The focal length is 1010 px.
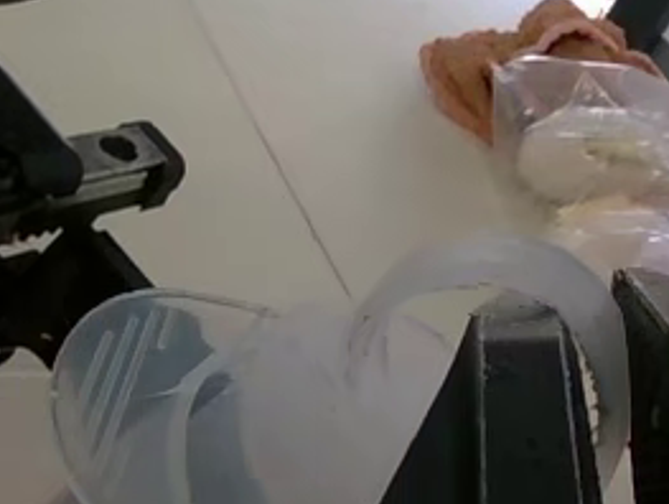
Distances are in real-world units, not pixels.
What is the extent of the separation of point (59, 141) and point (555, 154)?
370mm

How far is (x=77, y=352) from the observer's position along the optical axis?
5.44 inches

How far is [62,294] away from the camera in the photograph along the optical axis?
17.2 centimetres

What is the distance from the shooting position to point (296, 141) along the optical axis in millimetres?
526

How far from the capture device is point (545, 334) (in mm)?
79

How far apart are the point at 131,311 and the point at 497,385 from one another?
8.3 cm

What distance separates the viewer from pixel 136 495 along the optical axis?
128mm

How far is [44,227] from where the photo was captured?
0.529ft

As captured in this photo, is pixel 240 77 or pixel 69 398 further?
pixel 240 77

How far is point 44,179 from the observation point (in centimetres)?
15.0

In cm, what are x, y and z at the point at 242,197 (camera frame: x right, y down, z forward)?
(-4.0, -2.5, 46.6)

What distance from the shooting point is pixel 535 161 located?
0.492m

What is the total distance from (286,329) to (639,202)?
1.289ft

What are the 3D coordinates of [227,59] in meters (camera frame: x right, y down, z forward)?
(-0.057, -0.104, 0.561)

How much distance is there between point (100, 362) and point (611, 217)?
36.2 cm

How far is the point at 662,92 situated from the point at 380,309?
427mm

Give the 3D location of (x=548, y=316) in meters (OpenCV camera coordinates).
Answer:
(0.018, 0.005, 0.083)

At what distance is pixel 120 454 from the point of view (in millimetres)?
131
